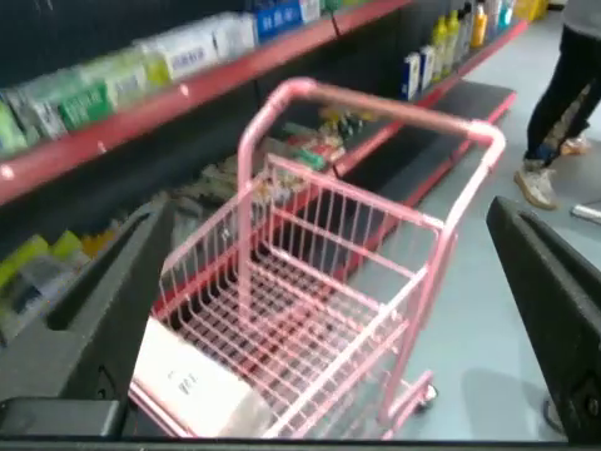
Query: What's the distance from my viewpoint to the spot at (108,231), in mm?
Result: 911 millimetres
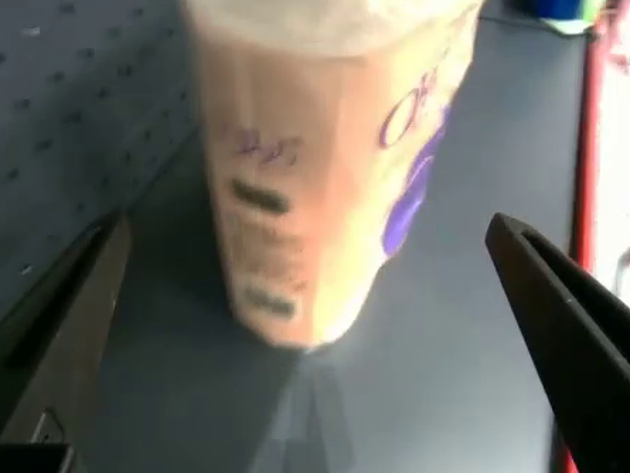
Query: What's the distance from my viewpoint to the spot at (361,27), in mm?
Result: 119 millimetres
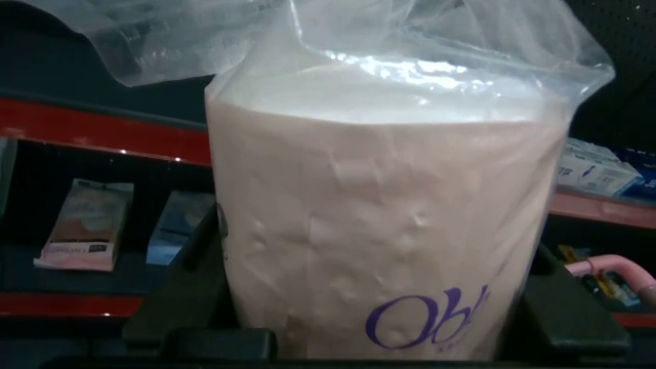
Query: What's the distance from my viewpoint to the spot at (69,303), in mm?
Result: 567 millimetres
